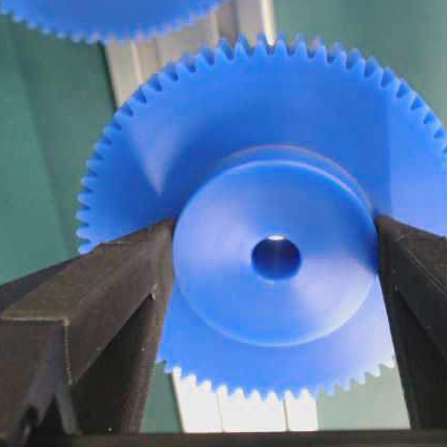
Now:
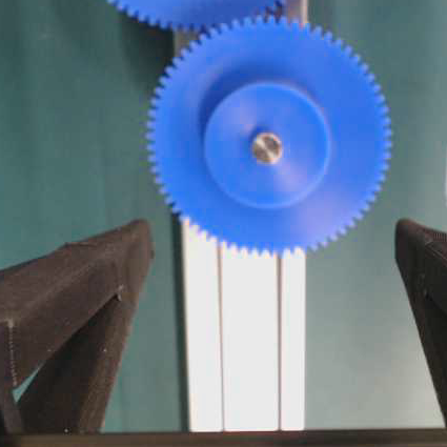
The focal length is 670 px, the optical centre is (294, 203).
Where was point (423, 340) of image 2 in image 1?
on the gripper
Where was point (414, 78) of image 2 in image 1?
[415, 56]
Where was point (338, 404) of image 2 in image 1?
[358, 422]
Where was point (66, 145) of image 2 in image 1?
[11, 177]
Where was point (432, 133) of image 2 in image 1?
[442, 119]
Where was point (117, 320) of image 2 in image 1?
on the gripper
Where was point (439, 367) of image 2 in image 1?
on the gripper
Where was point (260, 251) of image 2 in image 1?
hidden
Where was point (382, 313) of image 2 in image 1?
hidden
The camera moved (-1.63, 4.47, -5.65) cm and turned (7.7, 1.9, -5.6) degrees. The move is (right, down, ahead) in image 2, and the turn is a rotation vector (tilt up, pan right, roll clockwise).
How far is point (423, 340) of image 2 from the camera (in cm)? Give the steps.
Match in image 1: it moves with the camera, so can't triangulate
Estimated depth ≈ 14.3 cm
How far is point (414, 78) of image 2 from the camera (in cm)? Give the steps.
Match in image 1: (415, 56)
Lens distortion: small
Corrected for the turn = (415, 56) rotated by (-7.7, -1.9, 5.6) degrees = (399, 160)
Parallax in y = 160 - 78 = 82 px
Pixels from centre = 160 - 203 = -43 px
Depth = (focal length · move down - pixels from centre · move ahead) / parallax = (670 · 4.47 - (-43) · (-5.65)) / 82 = (2994.9 - 242.95) / 82 = 2751.95 / 82 = 33.6 cm
